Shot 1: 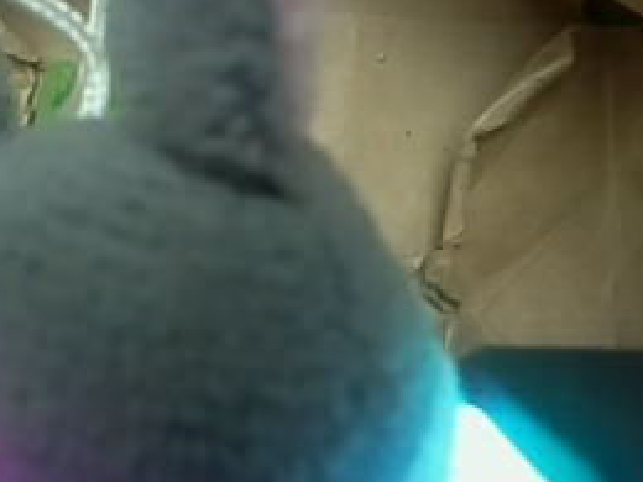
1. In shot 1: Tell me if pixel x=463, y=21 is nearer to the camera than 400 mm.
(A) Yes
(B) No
A
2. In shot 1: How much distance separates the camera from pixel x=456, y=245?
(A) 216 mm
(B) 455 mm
A
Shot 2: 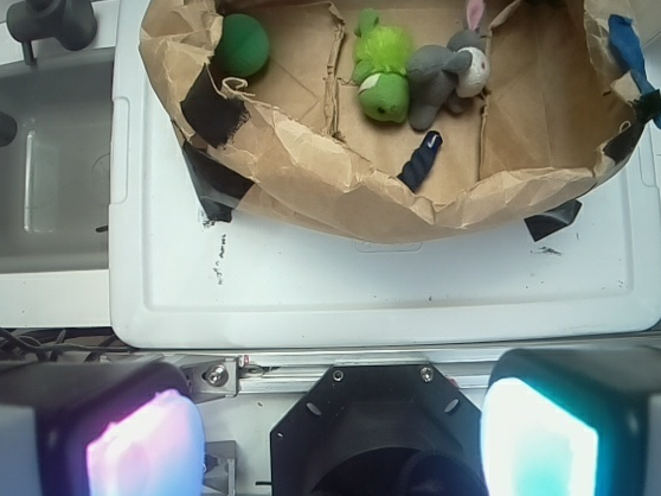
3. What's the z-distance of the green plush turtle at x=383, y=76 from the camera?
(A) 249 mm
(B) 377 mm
A
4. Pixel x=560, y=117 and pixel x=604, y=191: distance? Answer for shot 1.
23 mm
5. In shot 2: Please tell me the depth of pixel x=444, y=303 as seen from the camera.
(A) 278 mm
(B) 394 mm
A
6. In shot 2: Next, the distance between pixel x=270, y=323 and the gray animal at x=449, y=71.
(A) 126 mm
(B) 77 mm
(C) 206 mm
C
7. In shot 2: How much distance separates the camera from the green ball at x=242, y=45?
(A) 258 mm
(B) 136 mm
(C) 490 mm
A
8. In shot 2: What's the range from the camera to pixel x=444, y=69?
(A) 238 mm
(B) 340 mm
A
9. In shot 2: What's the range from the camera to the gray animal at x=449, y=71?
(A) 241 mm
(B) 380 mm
A
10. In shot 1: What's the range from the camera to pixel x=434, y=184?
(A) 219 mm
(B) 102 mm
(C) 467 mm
A
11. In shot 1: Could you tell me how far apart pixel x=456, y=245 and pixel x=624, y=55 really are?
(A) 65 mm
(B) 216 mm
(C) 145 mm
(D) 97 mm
A
